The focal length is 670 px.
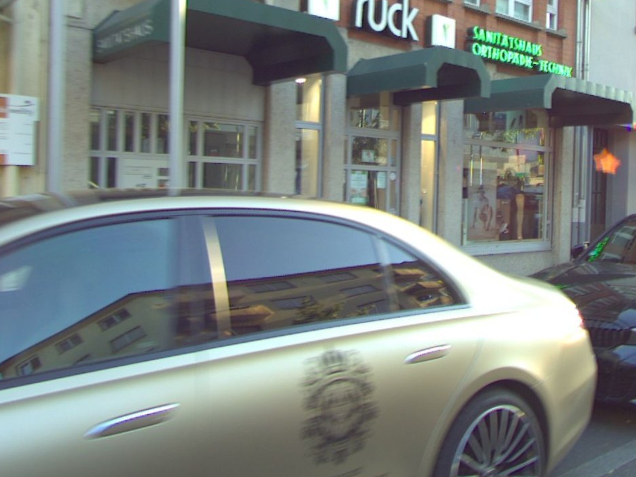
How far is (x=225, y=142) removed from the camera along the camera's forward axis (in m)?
8.29

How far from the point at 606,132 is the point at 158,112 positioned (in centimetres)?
961

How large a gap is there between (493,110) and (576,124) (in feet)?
6.79

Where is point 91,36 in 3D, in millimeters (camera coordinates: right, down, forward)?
(-2078, -1795, 6079)

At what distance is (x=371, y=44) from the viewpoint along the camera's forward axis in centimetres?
823

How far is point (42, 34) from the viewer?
19.3ft

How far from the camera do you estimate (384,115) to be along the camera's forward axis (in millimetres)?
9223

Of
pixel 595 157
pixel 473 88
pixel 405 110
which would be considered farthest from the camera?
pixel 595 157

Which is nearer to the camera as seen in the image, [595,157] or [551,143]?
[551,143]

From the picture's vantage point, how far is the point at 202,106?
6983 mm

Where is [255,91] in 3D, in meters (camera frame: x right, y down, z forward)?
(-0.69, -1.57, 7.36)

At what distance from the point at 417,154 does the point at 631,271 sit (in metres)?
4.17

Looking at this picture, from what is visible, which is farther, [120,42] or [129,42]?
[129,42]

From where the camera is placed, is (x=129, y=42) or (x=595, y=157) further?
(x=595, y=157)

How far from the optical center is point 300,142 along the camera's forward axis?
8.43 m

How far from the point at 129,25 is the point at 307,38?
5.68 feet

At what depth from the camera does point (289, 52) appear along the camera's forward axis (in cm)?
678

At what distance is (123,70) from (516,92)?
512 centimetres

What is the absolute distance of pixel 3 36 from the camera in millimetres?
5687

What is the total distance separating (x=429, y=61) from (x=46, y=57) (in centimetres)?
380

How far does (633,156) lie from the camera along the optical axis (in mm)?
12863

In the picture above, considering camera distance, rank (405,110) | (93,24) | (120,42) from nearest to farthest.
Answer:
(120,42), (93,24), (405,110)

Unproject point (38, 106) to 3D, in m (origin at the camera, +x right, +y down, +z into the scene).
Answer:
(-2.45, -1.11, 5.84)
